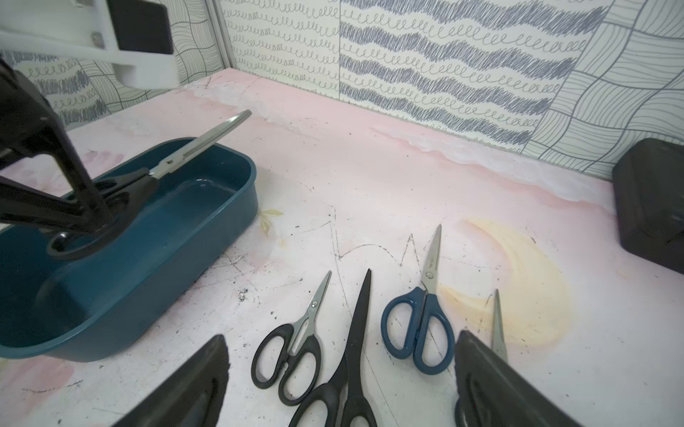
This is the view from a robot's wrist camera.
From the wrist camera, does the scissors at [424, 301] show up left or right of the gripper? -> right
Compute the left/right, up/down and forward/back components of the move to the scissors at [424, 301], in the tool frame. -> right 8.7 centimetres, down 10.3 centimetres, forward 12.1 centimetres
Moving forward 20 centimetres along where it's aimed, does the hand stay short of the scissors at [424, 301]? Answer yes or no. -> no
